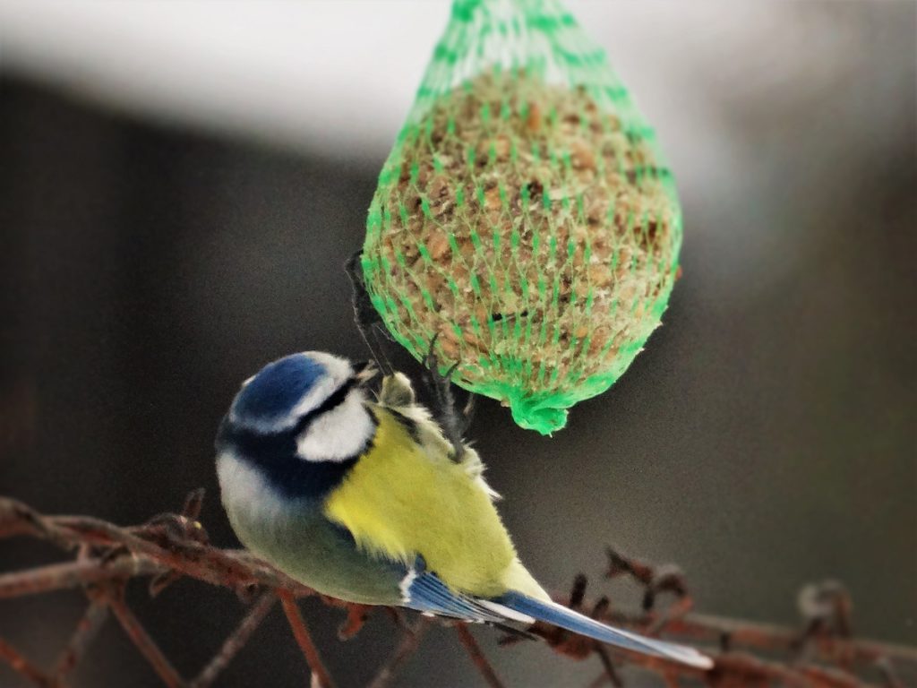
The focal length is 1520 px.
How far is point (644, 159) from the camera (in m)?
0.289
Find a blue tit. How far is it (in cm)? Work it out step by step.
Location: (378, 502)
Opposite edges: (231, 407), (708, 666)
Size in pixels = √((708 - 231)² + (666 - 407)²) = 543 px
Real size ≈ 11.0 cm
Depth = focal length · real size / size in pixels = 1520 · 11.0 / 543 = 30.8 cm
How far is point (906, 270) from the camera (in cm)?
36.7
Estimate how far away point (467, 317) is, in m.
0.294
